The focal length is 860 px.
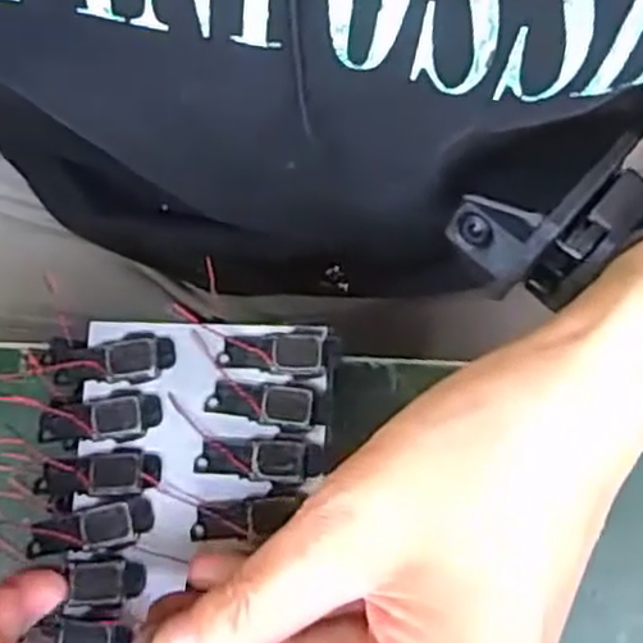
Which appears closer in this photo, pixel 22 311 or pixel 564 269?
pixel 564 269

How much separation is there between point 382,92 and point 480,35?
1.18 inches

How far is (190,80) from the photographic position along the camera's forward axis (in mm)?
223

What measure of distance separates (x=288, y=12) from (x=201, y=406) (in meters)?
0.134

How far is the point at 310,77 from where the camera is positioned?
0.705 feet

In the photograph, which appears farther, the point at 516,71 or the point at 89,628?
the point at 89,628

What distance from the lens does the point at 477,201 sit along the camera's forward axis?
0.804ft

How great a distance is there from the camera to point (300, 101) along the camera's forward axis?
22.4 cm

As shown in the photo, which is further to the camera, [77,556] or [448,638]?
[77,556]

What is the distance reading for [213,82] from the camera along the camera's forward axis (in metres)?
0.223

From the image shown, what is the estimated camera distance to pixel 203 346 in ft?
0.946

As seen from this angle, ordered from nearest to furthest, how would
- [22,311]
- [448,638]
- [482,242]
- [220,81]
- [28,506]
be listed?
[448,638]
[220,81]
[482,242]
[28,506]
[22,311]

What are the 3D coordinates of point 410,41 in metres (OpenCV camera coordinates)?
(0.020, -0.064, 0.199)

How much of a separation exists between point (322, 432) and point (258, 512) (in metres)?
0.033

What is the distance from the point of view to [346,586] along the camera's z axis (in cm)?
19.3

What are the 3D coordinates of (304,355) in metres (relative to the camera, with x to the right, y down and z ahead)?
(-0.006, 0.011, 0.283)

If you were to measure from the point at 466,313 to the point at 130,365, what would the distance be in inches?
7.87

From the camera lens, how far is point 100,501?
0.900 ft

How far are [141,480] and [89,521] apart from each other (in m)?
0.021

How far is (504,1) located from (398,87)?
3.4cm

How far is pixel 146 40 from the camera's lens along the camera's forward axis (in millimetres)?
212

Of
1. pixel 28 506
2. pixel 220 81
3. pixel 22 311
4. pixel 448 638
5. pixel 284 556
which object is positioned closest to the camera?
pixel 448 638

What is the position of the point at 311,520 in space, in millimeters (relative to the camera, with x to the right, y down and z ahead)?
(-2, 46, 198)
